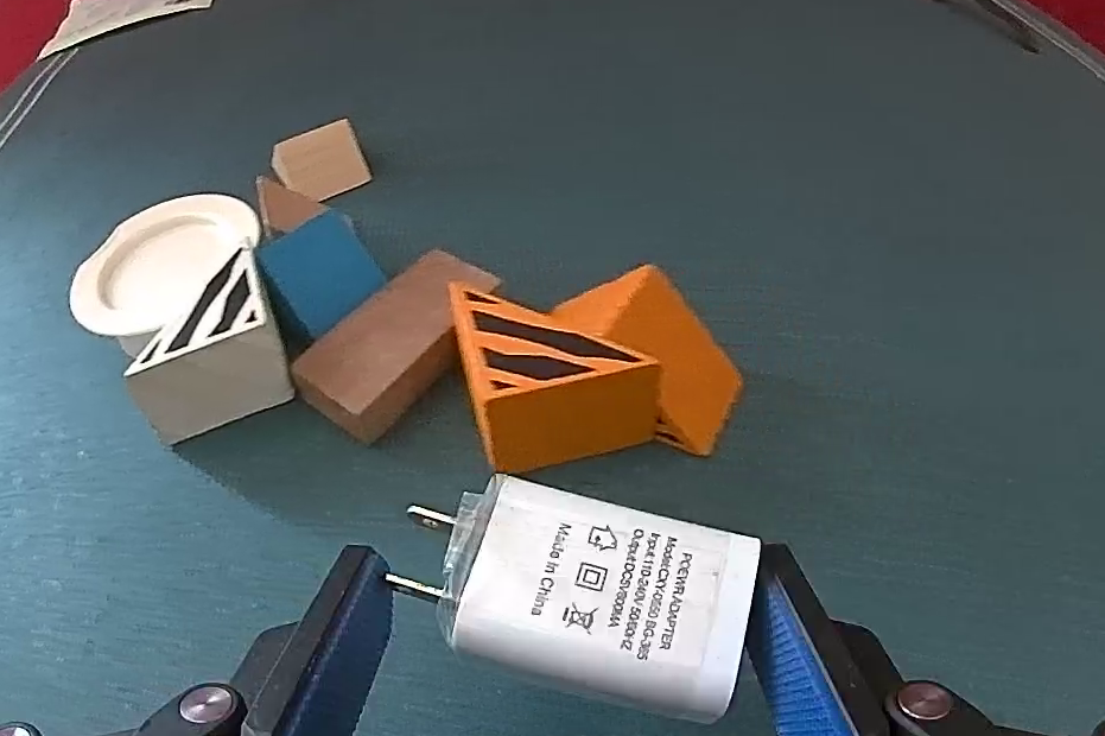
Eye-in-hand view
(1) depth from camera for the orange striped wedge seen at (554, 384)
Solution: roughly 15.9 centimetres
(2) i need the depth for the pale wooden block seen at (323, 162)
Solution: roughly 25.6 centimetres
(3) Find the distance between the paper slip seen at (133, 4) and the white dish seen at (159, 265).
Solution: roughly 39.5 centimetres
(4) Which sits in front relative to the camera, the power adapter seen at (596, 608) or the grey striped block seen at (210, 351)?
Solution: the power adapter
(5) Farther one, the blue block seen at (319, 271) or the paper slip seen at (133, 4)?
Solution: the paper slip
